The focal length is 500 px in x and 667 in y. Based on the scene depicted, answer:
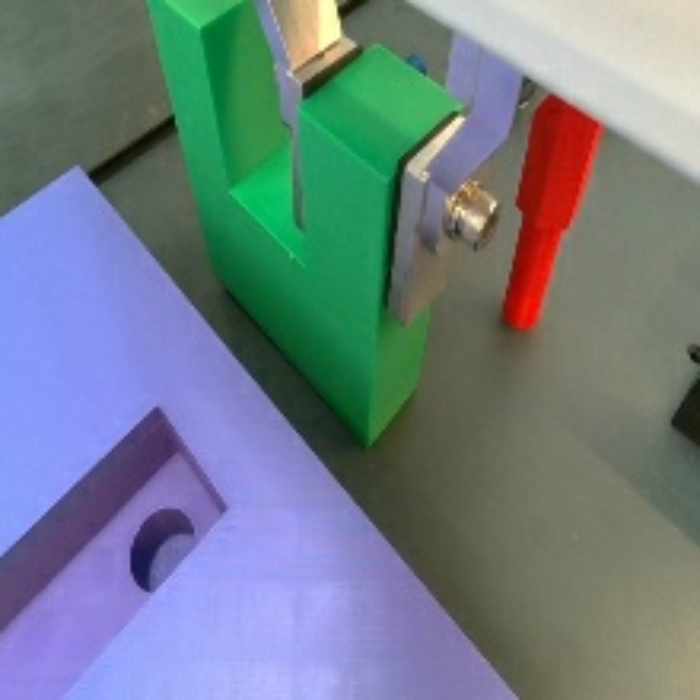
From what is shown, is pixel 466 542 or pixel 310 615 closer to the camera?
pixel 310 615

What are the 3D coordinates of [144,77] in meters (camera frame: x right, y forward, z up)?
(-0.118, 0.280, 0.117)

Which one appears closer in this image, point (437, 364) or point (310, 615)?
point (310, 615)

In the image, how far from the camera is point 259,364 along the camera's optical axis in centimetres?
21.2

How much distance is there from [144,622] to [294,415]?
9.5 centimetres

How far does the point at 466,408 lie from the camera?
0.650ft

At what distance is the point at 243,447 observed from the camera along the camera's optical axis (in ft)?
0.434

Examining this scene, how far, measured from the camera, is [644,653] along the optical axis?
155 millimetres

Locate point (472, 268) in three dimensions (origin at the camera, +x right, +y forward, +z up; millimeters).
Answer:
(57, 233, 28)

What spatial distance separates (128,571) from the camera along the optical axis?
0.138m

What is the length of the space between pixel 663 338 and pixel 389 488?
12.6cm

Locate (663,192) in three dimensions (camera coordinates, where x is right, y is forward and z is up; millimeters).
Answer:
(157, 253, 59)

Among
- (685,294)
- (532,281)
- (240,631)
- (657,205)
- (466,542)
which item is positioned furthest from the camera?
(657,205)

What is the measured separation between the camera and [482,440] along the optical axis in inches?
7.53

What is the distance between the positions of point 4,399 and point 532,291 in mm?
186

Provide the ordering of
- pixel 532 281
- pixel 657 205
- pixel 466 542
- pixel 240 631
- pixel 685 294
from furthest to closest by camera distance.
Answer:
pixel 657 205 > pixel 685 294 > pixel 532 281 > pixel 466 542 > pixel 240 631

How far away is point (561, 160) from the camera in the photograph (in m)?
0.163

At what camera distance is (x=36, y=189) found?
254 millimetres

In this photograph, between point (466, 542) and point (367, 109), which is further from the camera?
point (466, 542)

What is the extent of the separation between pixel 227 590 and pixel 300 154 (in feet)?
0.289

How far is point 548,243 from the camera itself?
0.609 ft

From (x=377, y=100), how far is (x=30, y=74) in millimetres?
219

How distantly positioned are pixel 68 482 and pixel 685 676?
0.600 ft
